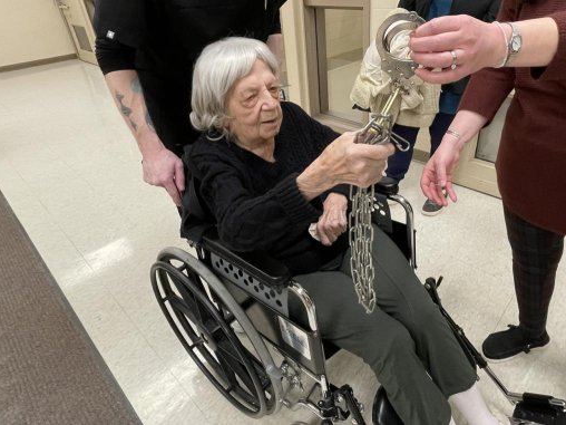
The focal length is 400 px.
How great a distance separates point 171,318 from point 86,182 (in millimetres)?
1843

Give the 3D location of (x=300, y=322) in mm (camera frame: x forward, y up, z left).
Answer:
(923, -256, -42)

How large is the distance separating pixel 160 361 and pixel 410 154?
1556 mm

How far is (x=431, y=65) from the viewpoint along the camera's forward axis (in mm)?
434

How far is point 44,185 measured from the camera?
288 centimetres

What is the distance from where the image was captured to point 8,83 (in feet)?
18.6

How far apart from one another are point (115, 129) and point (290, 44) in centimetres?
176

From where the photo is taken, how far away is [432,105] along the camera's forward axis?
1.83 m

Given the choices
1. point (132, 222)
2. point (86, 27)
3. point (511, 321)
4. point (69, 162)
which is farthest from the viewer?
point (86, 27)

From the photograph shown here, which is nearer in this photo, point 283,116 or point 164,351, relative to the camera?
point 283,116

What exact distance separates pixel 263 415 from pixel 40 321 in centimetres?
114

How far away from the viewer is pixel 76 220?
2438 millimetres

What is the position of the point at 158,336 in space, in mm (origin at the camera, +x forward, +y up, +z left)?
(1617, -487, 483)

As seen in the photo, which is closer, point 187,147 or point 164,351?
point 187,147

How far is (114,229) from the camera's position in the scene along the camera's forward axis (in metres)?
2.31

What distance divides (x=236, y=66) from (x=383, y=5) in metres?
1.59

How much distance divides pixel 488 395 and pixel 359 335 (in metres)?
0.65

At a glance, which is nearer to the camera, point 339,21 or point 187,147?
point 187,147

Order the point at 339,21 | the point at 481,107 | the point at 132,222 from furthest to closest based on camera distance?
the point at 339,21
the point at 132,222
the point at 481,107

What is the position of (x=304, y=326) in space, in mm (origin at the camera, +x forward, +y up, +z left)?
(895, -255, -51)

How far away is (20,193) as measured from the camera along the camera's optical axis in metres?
2.81

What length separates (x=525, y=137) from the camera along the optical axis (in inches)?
32.4

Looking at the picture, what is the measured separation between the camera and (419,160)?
265 cm
